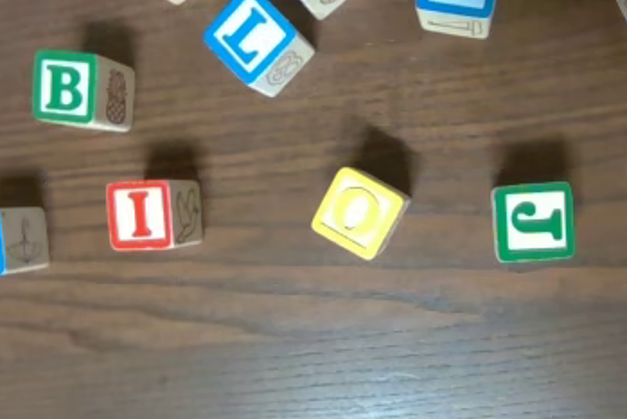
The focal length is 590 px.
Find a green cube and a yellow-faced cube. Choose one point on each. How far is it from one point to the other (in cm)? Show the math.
Green cube: pixel (83, 85), depth ≈ 25.0 cm
Yellow-faced cube: pixel (363, 205), depth ≈ 23.9 cm
Difference in the image plane ≈ 13.2 cm
Depth difference = 25.0 − 23.9 = 1.1 cm
Total distance = √(difference in the image plane² + depth difference²) = √(13.2² + 1.1²) = 13.2 cm
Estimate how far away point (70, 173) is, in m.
0.29
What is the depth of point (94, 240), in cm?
29.0
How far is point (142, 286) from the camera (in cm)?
28.9
